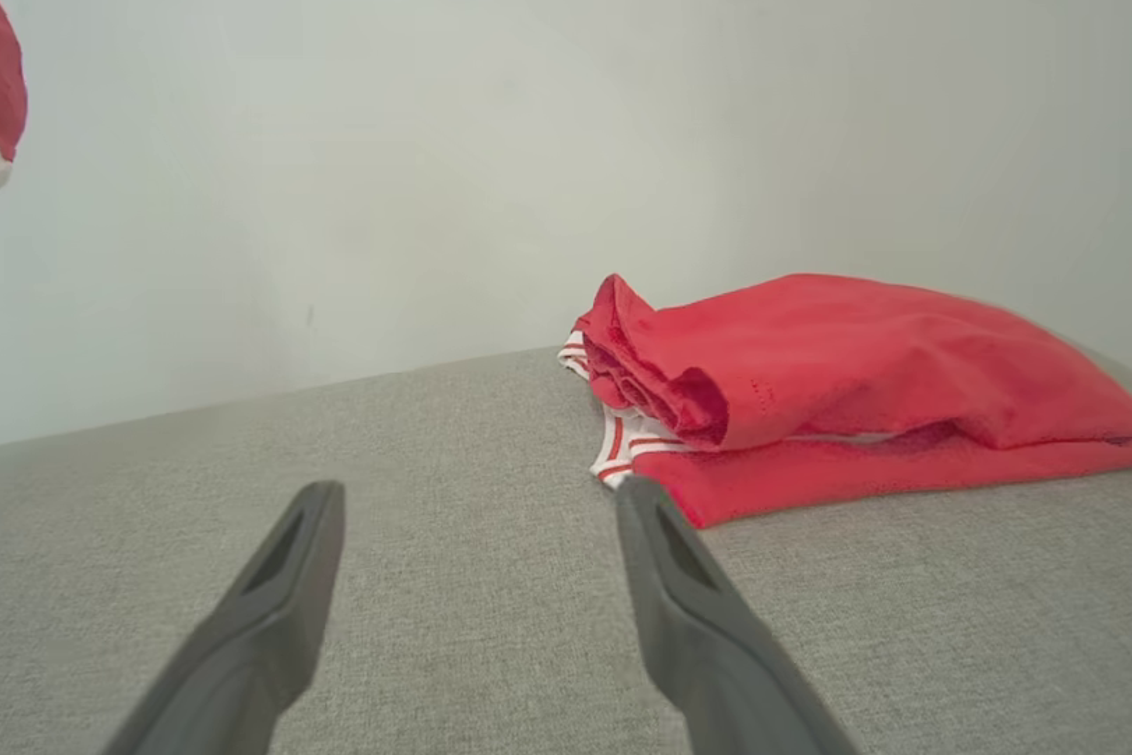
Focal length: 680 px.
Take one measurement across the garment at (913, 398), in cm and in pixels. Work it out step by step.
True span ≈ 20.9 cm
Endpoints: (601, 401), (1131, 397)
Span in the image = √((1131 - 601)² + (401 - 397)²) = 530 px
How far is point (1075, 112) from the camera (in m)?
0.524
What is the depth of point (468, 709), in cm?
20.0
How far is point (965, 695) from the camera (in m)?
0.185
